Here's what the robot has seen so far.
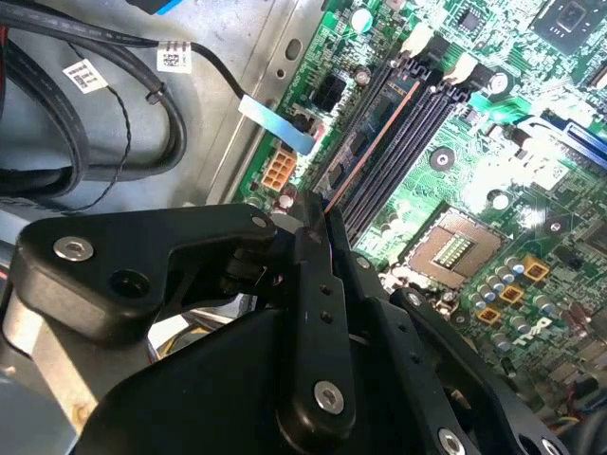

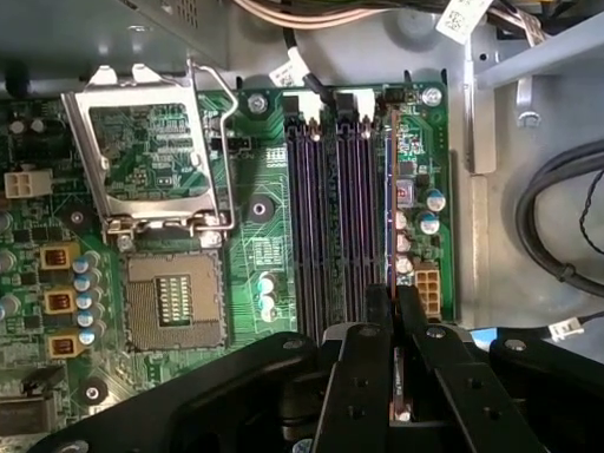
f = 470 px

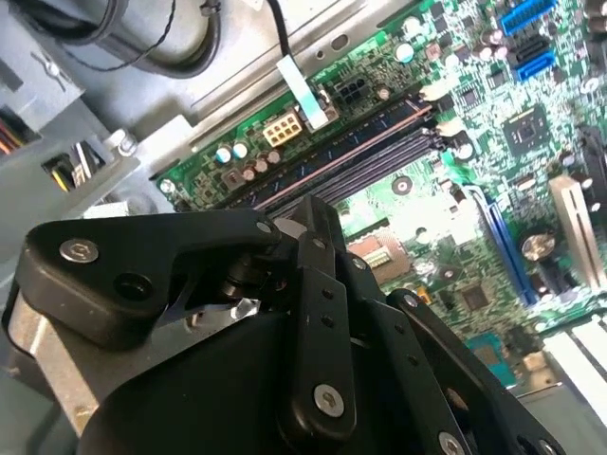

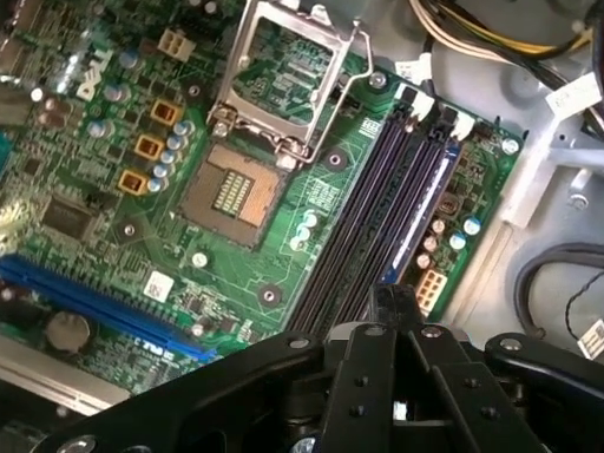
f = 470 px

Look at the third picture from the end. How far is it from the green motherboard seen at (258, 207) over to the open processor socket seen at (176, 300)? Around 0.052m, point to point.
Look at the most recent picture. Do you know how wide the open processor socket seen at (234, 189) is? It's about 0.040m across.
